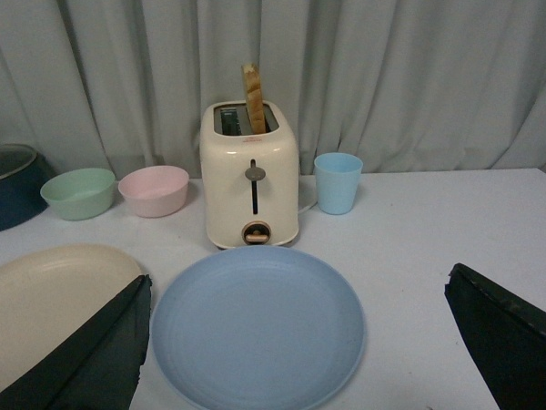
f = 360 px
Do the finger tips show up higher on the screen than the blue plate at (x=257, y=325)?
Yes.
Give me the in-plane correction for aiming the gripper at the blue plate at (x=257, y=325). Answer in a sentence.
For the TCP to aim directly at the blue plate at (x=257, y=325), the required in-plane correction is 0.7 cm to the left and 25.6 cm down.
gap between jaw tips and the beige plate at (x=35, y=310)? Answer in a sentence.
From the fingertips, the distance to the beige plate at (x=35, y=310) comes to 43.9 cm.
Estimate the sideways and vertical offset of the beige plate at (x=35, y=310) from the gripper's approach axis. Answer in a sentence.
To line the gripper up with the beige plate at (x=35, y=310) in its own frame, it should move 27.0 cm to the left and 26.2 cm down.
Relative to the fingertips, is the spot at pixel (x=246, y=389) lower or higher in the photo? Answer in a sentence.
In the photo, the spot at pixel (x=246, y=389) appears lower than the fingertips.
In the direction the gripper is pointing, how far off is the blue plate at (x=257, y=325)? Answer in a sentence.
The approach depth from the fingertips to the blue plate at (x=257, y=325) is about 20.0 cm.
